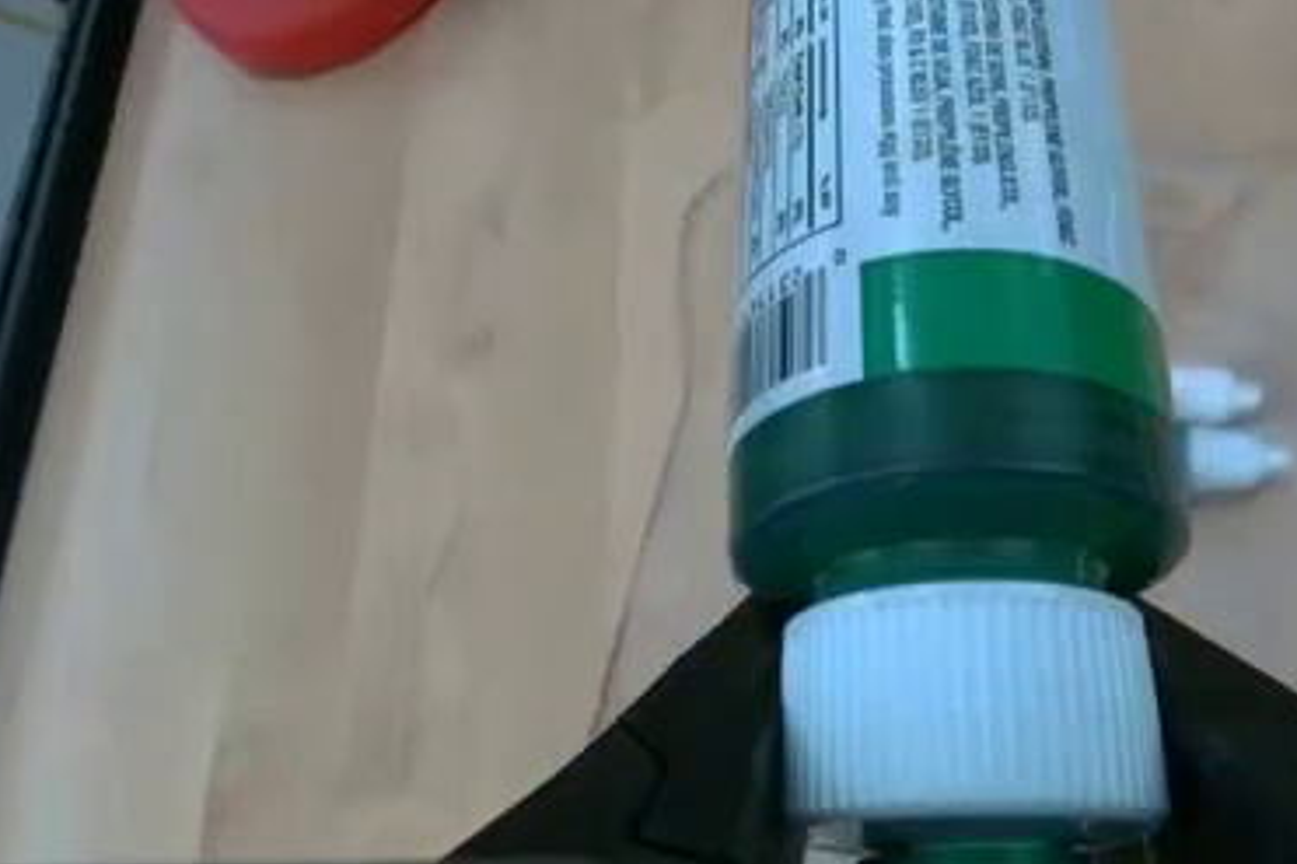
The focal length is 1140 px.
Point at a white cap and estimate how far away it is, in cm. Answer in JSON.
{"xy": [966, 683], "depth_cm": 7.4}
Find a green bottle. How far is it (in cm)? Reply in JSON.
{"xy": [952, 414], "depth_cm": 7.9}
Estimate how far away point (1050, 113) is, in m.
0.091
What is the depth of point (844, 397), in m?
0.082
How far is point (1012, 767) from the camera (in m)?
0.071
